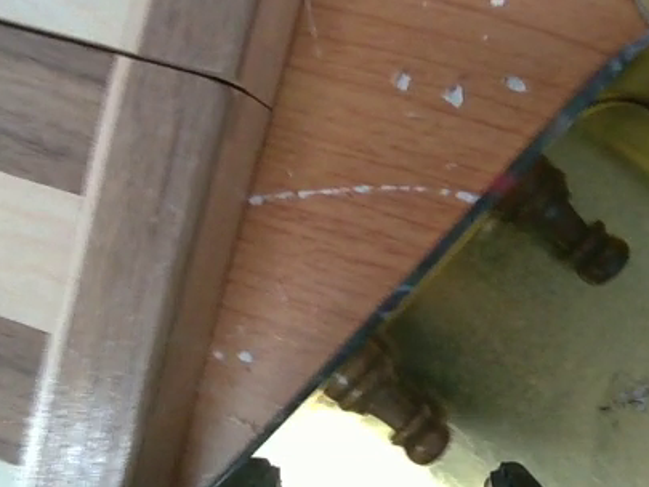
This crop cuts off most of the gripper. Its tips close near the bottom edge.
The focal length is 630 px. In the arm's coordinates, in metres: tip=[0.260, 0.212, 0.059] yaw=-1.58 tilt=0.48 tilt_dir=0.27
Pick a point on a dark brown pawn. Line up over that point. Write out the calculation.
Dark brown pawn: pixel (369, 386)
Where the gripper would land: (420, 412)
Error right in the picture ≈ -0.011 m
Error up in the picture ≈ 0.006 m
Picture right, in the arm's axes = (cos(yaw), sin(yaw)) = (cos(-1.58), sin(-1.58)) = (-0.009, -1.000)
Picture up, in the arm's axes = (-sin(yaw), cos(yaw)) = (1.000, -0.009)
Move = error right * picture right + error up * picture up = -0.011 * (-0.009, -1.000) + 0.006 * (1.000, -0.009) = (0.006, 0.011) m
Goal = tip + move = (0.260, 0.212) + (0.006, 0.011) = (0.266, 0.223) m
Distance to move = sqrt(0.006^2 + 0.011^2) = 0.013 m
Lined up before the move (within 0.02 m)? 0.013 < 0.02, so yes
